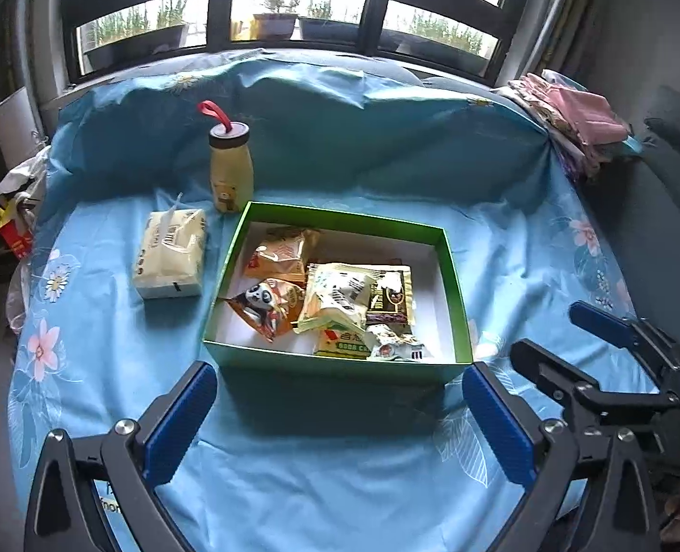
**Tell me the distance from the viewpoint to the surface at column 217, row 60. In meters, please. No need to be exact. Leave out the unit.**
0.45

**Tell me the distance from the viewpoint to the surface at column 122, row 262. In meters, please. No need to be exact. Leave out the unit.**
0.35

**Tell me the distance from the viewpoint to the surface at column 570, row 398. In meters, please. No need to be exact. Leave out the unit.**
0.09

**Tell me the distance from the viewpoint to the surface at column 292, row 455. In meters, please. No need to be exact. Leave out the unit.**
0.25

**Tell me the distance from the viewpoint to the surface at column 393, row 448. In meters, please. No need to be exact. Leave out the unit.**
0.27

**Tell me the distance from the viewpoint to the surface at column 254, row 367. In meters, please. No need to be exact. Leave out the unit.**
0.29

